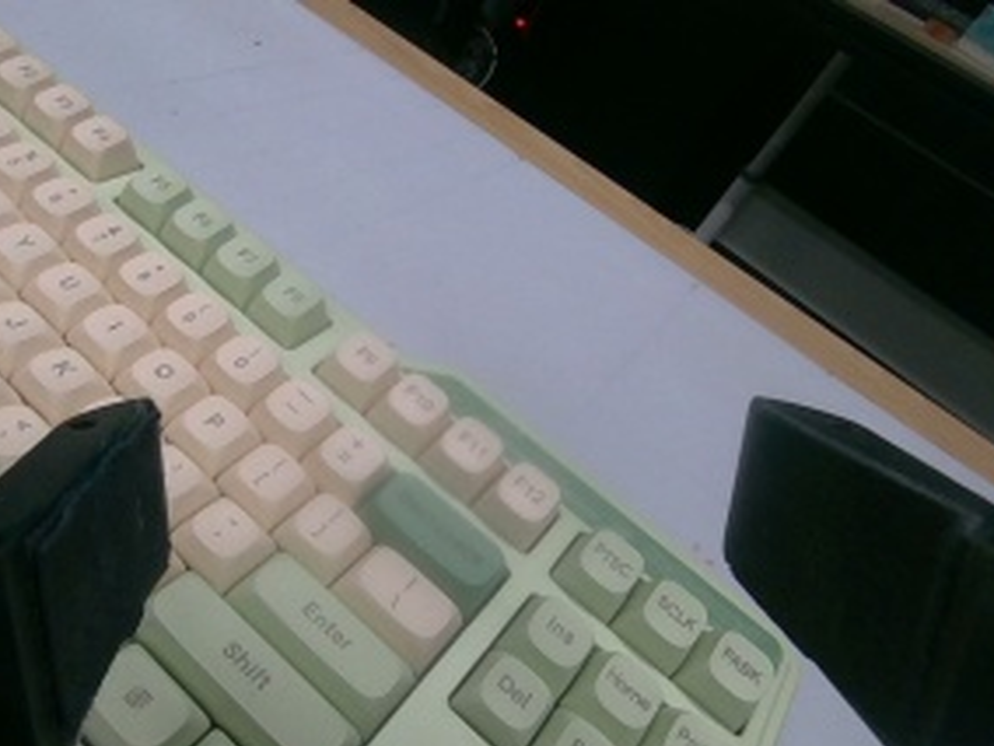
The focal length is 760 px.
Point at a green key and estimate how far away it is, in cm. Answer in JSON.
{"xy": [411, 516], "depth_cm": 18.3}
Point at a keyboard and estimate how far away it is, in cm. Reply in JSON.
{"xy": [435, 656], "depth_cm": 17.1}
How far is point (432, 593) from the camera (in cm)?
17.2
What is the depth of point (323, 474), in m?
0.186
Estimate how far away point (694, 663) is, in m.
0.183
